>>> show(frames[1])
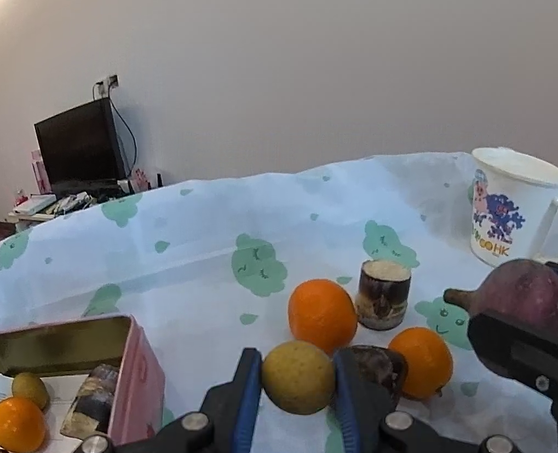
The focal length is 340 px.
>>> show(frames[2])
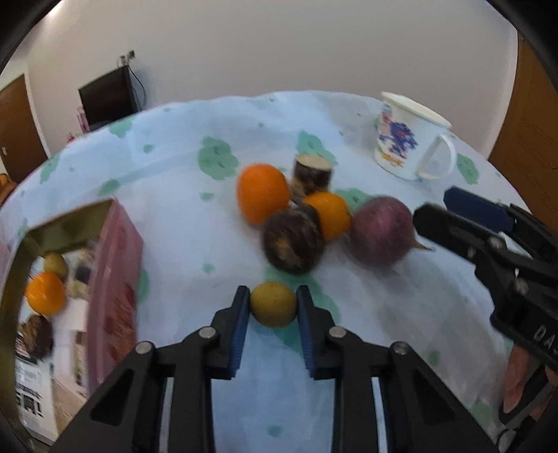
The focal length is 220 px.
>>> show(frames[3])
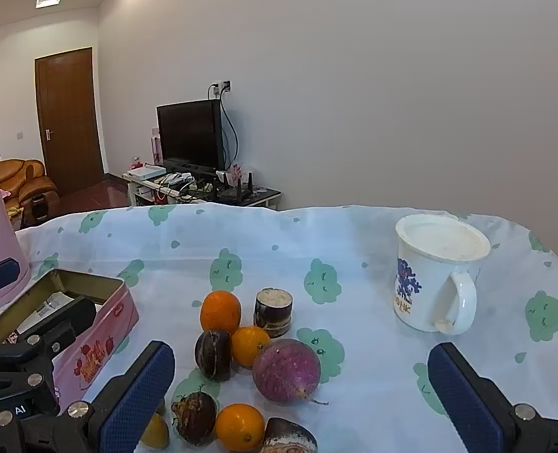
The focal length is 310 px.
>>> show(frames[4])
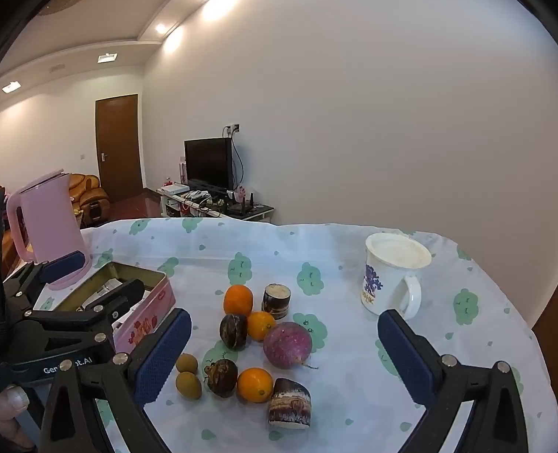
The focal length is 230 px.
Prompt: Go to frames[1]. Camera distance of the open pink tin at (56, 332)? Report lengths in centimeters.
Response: 17.5 cm

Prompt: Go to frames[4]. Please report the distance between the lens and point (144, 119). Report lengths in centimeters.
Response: 324.2 cm

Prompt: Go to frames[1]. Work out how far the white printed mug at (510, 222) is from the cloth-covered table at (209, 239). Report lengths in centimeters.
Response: 26.6 cm

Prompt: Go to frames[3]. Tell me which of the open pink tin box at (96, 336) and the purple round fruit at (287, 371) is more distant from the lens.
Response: The open pink tin box

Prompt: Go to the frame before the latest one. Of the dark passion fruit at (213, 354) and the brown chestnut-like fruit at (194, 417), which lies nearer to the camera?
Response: The brown chestnut-like fruit

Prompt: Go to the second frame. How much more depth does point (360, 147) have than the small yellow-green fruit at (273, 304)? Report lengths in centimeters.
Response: 16.8 cm

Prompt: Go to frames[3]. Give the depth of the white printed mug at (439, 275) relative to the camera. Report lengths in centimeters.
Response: 24.2 cm

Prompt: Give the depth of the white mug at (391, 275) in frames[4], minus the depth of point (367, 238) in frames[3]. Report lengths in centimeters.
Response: -12.9 cm

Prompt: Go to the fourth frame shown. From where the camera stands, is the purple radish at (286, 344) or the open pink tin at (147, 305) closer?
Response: The purple radish

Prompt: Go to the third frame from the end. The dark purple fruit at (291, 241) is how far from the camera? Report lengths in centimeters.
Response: 12.5 cm

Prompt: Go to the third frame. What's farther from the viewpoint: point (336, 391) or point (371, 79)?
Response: Point (371, 79)

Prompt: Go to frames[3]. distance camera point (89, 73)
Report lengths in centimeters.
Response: 334.8 cm

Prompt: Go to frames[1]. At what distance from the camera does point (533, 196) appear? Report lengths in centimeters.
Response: 21.3 cm

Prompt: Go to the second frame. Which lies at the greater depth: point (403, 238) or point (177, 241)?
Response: Point (177, 241)

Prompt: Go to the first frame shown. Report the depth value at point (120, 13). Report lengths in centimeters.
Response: 130.6 cm

